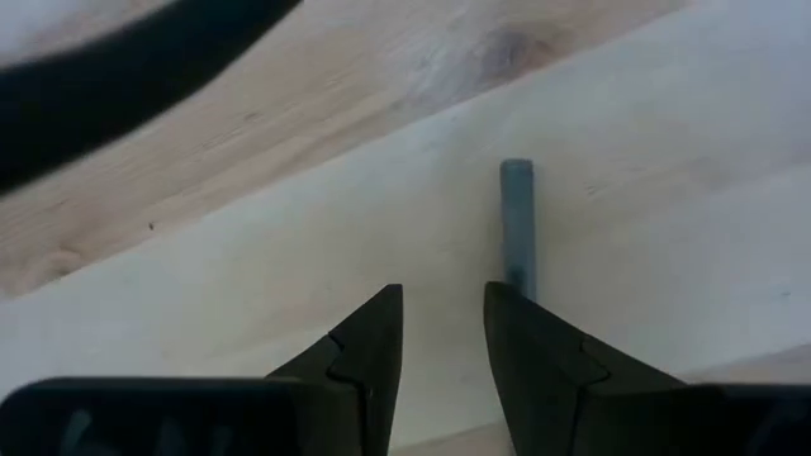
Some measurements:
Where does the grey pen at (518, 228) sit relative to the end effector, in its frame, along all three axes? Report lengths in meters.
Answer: 0.019 m right; 0.019 m up; 0.007 m forward
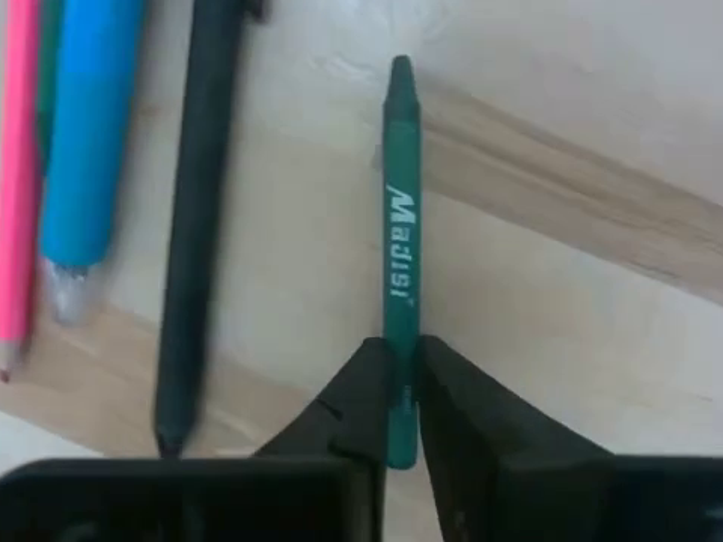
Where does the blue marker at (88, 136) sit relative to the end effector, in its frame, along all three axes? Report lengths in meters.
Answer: 0.064 m left; 0.047 m up; 0.006 m forward
